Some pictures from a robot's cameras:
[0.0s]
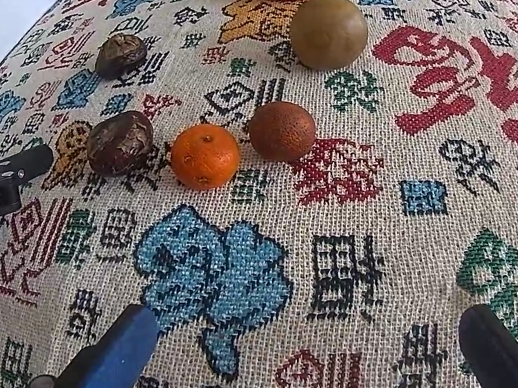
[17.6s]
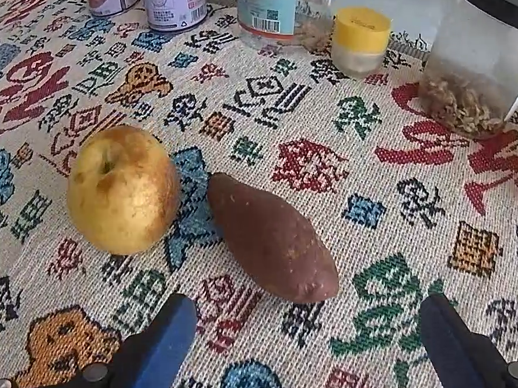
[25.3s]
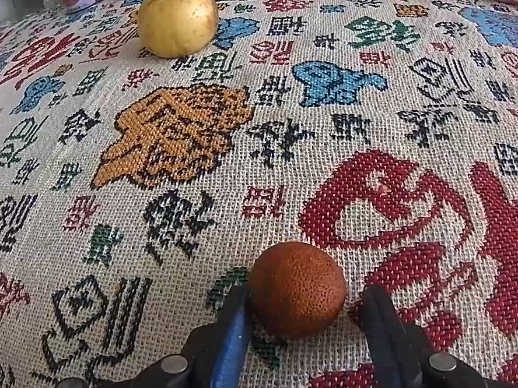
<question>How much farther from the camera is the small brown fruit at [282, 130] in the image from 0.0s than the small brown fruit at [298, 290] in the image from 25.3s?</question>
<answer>5.5 centimeters.</answer>
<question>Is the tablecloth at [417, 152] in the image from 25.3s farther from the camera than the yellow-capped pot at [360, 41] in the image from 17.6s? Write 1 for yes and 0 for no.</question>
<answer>0</answer>
